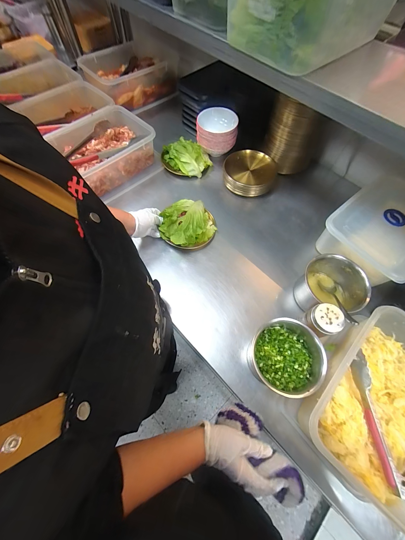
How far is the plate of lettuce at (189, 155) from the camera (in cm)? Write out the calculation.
Opposite edges: (161, 159), (210, 159)
Actual size: about 16.9 cm
Size in the image = 210 - 161 = 49 px
Focal length: about 220 px
Distance from the camera = focal length * actual size / size in the image = 220 * 16.9 / 49 = 75.9 cm
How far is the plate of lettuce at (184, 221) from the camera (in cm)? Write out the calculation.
Opposite edges: (158, 228), (216, 228)
Actual size: about 16.5 cm
Size in the image = 216 - 158 = 58 px
Distance from the camera = focal length * actual size / size in the image = 220 * 16.5 / 58 = 62.6 cm
